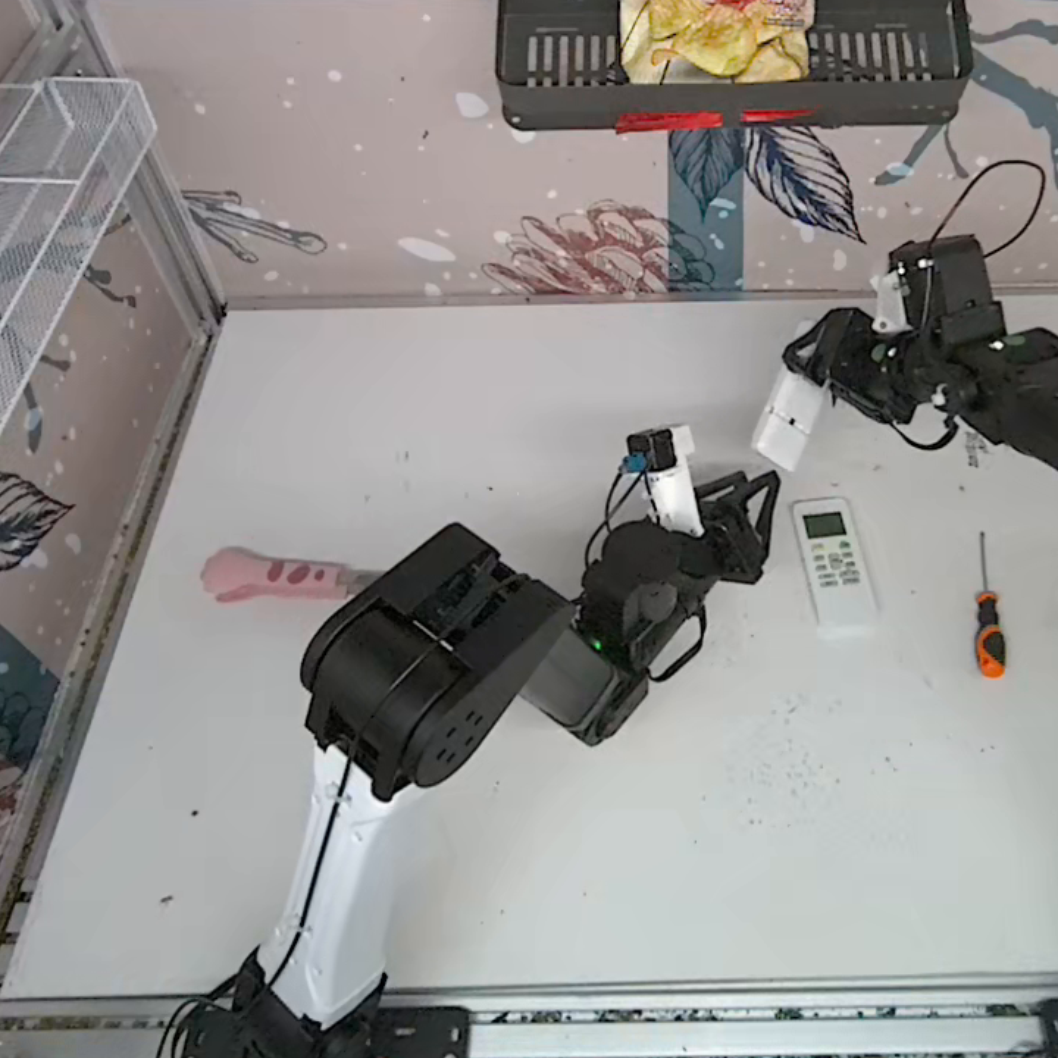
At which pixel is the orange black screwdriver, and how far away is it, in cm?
(992, 647), 94.6 cm
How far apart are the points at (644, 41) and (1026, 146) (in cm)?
46.5
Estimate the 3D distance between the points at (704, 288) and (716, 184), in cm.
14.5
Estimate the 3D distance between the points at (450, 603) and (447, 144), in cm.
63.6
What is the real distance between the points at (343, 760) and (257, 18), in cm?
73.5
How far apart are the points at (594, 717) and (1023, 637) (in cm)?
41.9
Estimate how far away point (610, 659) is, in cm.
81.6
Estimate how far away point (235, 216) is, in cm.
119.3
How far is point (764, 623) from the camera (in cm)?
97.0
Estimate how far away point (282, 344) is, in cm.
124.8
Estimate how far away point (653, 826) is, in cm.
85.5
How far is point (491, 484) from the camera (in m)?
1.073
